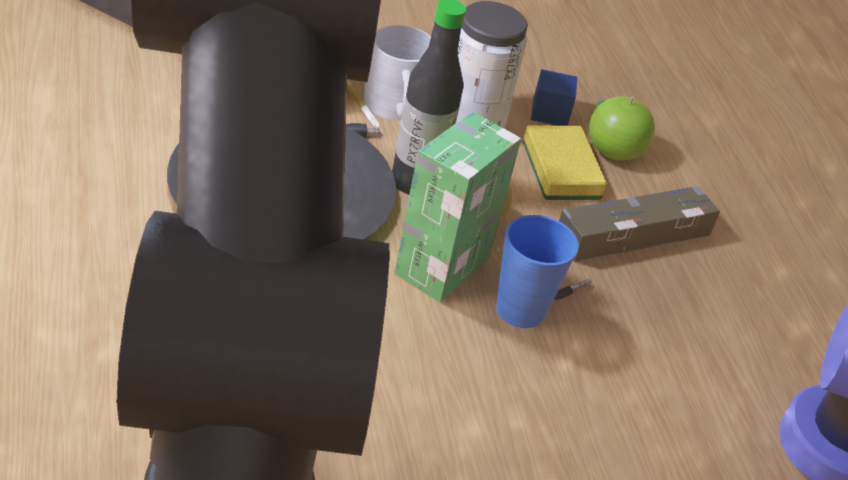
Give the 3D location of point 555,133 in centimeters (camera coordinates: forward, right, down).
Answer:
(146.8, 15.8, -12.8)

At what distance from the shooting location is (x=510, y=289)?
122.0 cm

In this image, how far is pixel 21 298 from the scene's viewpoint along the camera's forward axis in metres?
1.173

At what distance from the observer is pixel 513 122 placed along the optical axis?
1.517 m

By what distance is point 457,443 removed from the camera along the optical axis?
1.126 m

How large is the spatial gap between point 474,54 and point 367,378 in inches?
34.54

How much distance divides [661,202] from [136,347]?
36.31 inches

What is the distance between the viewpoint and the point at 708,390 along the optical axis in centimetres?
122.8

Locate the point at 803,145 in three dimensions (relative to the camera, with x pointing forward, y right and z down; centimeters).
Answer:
(158.2, 49.1, -12.2)

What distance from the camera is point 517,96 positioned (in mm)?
1560

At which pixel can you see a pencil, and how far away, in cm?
[362, 105], 148.1 cm

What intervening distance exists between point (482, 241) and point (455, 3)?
0.247 meters

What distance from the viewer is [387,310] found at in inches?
48.79

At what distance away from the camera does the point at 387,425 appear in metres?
1.129

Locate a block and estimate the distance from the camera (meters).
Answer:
[554, 98], 1.501 meters

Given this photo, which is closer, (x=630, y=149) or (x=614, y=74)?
(x=630, y=149)

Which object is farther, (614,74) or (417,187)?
(614,74)

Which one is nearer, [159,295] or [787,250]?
[159,295]

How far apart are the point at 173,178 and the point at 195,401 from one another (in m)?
0.777
